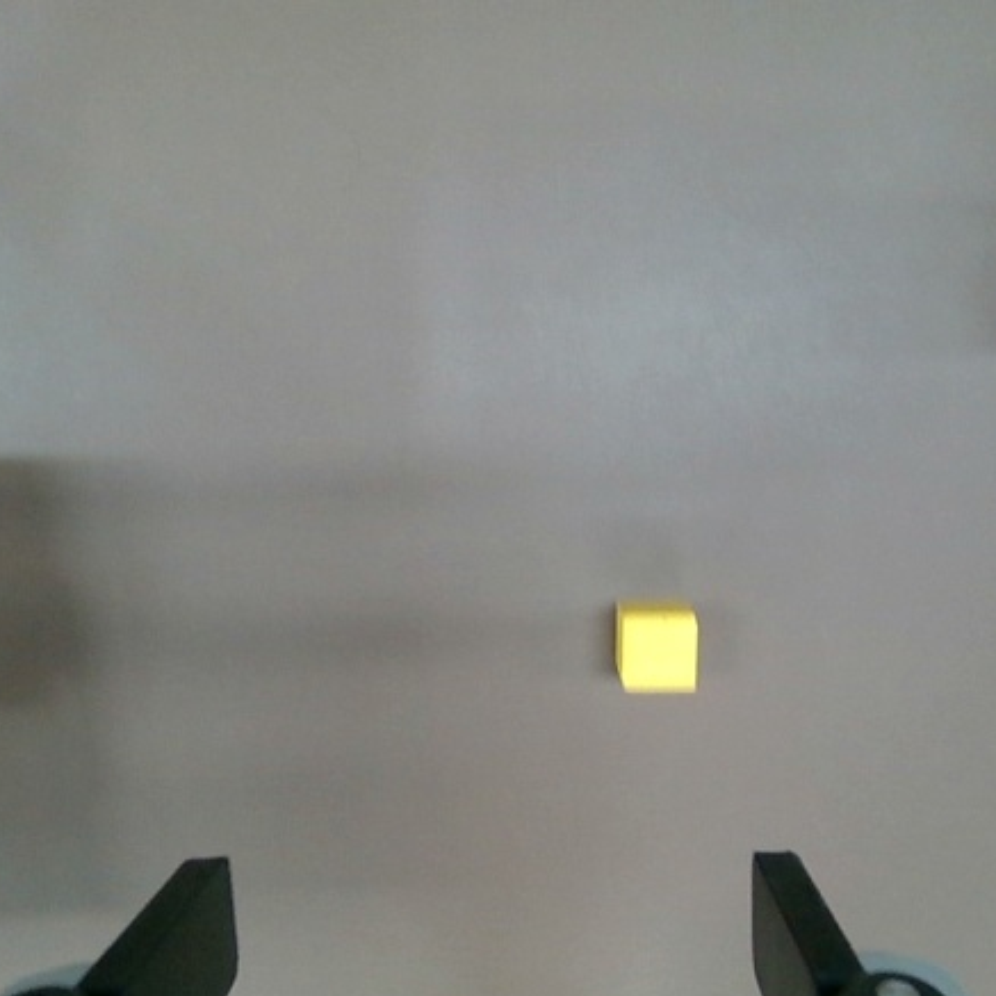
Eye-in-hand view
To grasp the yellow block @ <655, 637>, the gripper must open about 5.5 centimetres.
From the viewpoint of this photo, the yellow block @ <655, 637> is 60.8 centimetres away.
